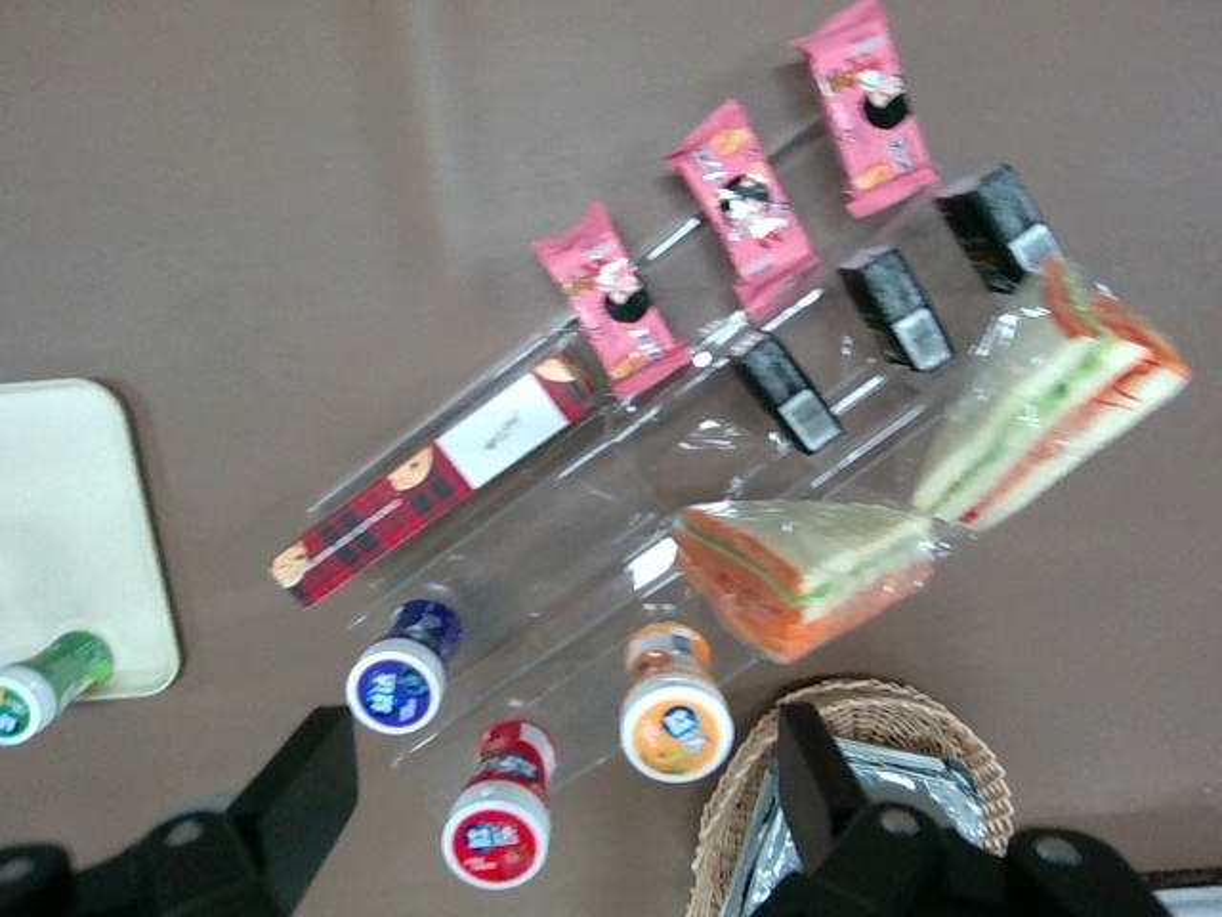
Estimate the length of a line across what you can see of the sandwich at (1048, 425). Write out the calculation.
Actual size ≈ 13.8 cm
Edge pixels: (982, 531), (1125, 306)
Apparent size = √((1125 − 982)² + (531 − 306)²) = 267 px
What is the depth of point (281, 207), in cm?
54.2
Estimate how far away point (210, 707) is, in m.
0.626
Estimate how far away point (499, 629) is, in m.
0.604
